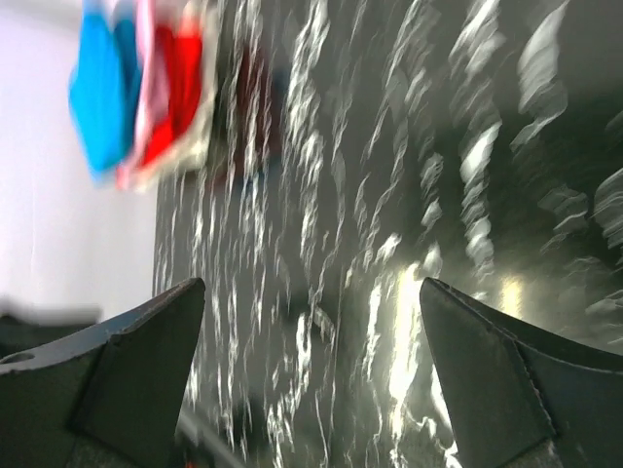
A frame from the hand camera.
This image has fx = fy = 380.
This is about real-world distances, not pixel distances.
The direct distance between pixel (557, 342) and pixel (372, 204) works out to 26cm.
Relative to the camera, pixel (474, 230) sits at a depth of 26cm.
Between pixel (596, 335) and pixel (372, 204), the object deeper in the scene is pixel (372, 204).
The camera's distance to pixel (255, 188) comes out to 49cm.
In camera coordinates, pixel (347, 52) has a depth of 37cm.
